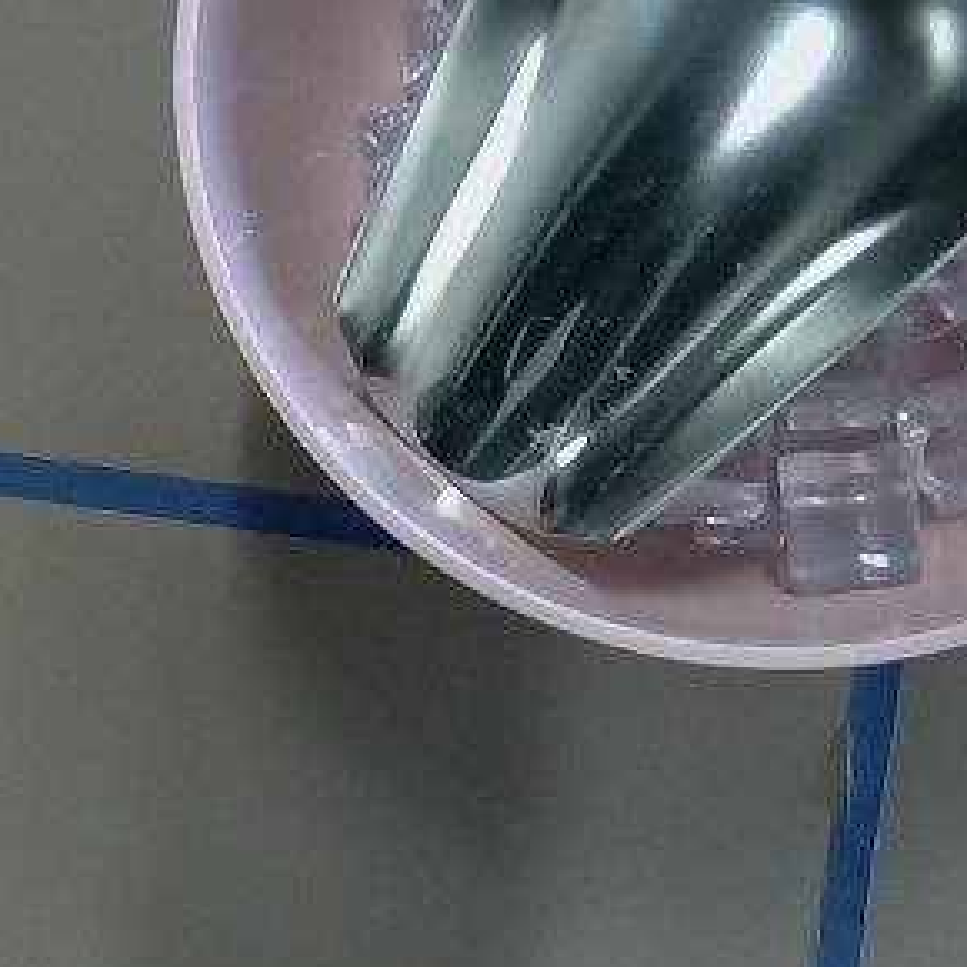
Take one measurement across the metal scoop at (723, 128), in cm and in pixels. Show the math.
Real span ~ 9.4 cm
Opposite edges: (468, 5), (958, 241)
Span in pixels = sqrt((958 - 468)**2 + (241 - 5)**2) = 544 px
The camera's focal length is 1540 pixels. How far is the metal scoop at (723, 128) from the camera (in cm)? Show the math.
Distance from the camera = focal length * real span / span in pixels = 1540 * 9.4 / 544 = 26.6 cm
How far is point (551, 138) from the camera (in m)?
0.272
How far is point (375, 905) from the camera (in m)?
0.349
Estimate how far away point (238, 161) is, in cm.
27.5
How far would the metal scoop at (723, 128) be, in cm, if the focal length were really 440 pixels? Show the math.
Distance from the camera = focal length * real span / span in pixels = 440 * 9.4 / 544 = 7.6 cm
